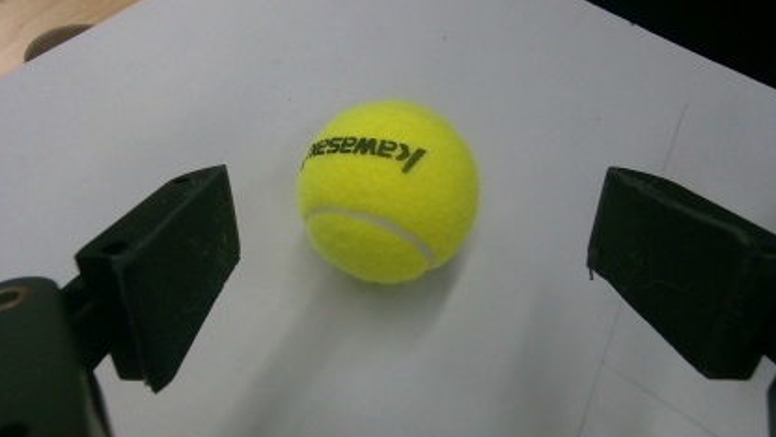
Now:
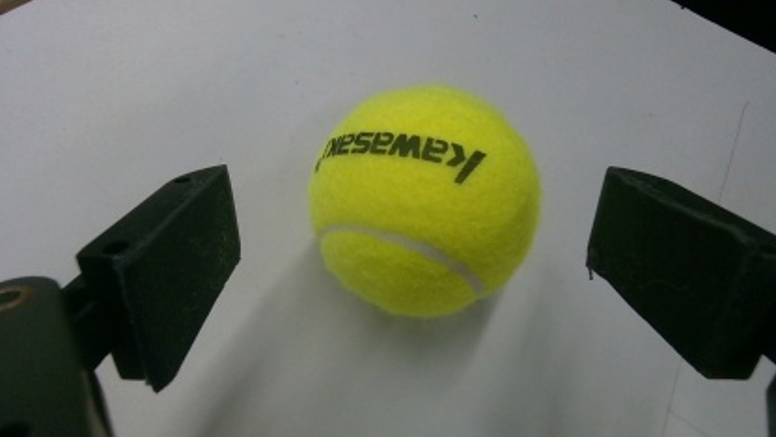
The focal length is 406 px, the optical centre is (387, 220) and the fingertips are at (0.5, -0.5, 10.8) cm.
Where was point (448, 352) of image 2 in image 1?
[415, 316]
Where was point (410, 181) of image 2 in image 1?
[368, 172]
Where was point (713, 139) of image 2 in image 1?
[654, 138]
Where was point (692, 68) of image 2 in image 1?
[639, 77]
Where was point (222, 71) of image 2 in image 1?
[228, 93]
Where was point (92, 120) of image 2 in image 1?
[122, 136]
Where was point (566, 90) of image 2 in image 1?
[523, 99]
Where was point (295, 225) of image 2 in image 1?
[288, 217]
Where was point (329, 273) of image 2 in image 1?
[313, 250]
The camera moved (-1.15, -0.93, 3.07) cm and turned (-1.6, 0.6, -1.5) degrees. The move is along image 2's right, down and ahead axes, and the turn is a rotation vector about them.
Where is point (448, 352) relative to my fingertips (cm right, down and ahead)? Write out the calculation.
Same point in image 1: (415, 316)
Lens distortion: small
With the camera's turn undone = (415, 316) rotated by (1.6, -0.6, 1.5) degrees = (408, 305)
Disparity in y = 305 - 352 = -47 px
Pixels from centre = 305 - 220 = 85 px
Depth = (focal length * move down - pixels from centre * move ahead) / disparity = (406 * (-0.93) - 85 * 3.07) / (-47) = (-377.58 - 260.95) / (-47) = -638.53 / (-47) = 13.6 cm
Right of the camera = (x - centre x) * depth / focal length = (448 - 387) * 13.6 / 406 = 2.0 cm
Down from the camera = (y - centre y) * depth / focal length = (352 - 220) * 13.6 / 406 = 4.4 cm
Offset = (right, down, depth) - fingertips = (2.0, 4.4, 13.6) - (0.5, -0.5, 10.8) = (1.5, 4.9, 2.8) cm
Between the fingers? no
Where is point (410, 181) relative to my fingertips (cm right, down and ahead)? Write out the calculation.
Same point in image 1: (368, 172)
Lens distortion: small
With the camera's turn undone = (368, 172) rotated by (1.6, -0.6, 1.5) degrees = (365, 160)
Disparity in x = 365 - 410 = -45 px
Pixels from centre = 365 - 387 = -22 px
Depth = (focal length * move right - pixels from centre * move ahead) / disparity = (406 * (-1.15) - (-22) * 3.07) / (-45) = (-466.9 - (-67.54)) / (-45) = -399.36 / (-45) = 8.9 cm
Right of the camera = (x - centre x) * depth / focal length = (410 - 387) * 8.9 / 406 = 0.5 cm
Down from the camera = (y - centre y) * depth / focal length = (181 - 220) * 8.9 / 406 = -0.9 cm
Offset = (right, down, depth) - fingertips = (0.5, -0.9, 8.9) - (0.5, -0.5, 10.8) = (0.0, -0.4, -1.9) cm
Between the fingers? yes
